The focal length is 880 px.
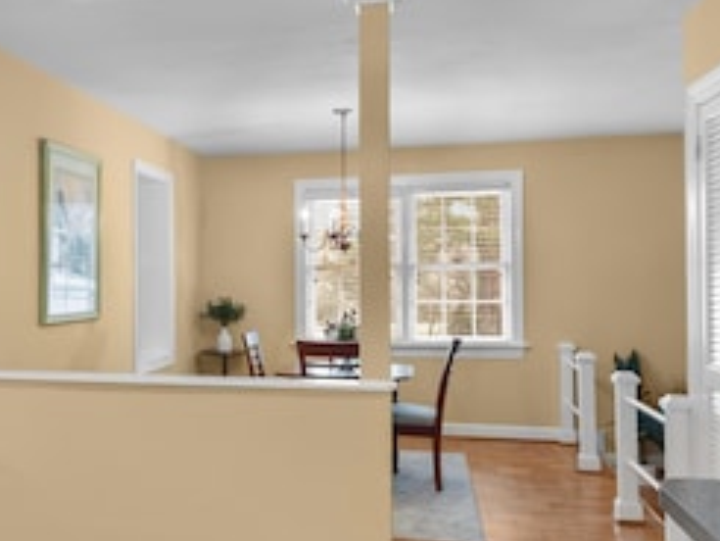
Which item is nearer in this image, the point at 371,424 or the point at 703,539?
the point at 703,539

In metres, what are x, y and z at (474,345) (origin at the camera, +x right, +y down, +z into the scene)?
(0.84, 0.58, 7.30)

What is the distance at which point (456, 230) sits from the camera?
7384 millimetres

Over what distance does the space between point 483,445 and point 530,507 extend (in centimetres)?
178

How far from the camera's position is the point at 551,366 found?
7.27 m

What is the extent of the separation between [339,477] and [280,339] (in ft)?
14.6

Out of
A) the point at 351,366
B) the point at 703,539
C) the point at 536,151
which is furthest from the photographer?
the point at 536,151

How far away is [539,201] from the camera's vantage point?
730cm

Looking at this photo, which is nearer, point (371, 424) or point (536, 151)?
point (371, 424)

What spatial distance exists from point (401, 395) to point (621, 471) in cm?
256

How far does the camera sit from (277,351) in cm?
760

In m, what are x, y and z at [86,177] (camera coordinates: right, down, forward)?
(-1.58, -0.53, 4.86)

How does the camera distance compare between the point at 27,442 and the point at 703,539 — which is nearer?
the point at 703,539

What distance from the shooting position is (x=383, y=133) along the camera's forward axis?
3.31 meters

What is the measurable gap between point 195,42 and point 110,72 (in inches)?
27.2

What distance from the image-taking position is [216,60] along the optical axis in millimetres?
4390

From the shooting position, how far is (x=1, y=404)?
10.8 ft

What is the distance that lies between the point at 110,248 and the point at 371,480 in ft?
9.18

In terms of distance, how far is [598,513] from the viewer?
511cm

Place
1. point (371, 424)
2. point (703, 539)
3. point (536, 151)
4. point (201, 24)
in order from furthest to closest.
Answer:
point (536, 151), point (201, 24), point (371, 424), point (703, 539)

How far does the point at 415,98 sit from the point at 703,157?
80.0 inches

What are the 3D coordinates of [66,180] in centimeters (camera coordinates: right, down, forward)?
(-160, -49, 455)

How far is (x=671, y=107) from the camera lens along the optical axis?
20.0ft
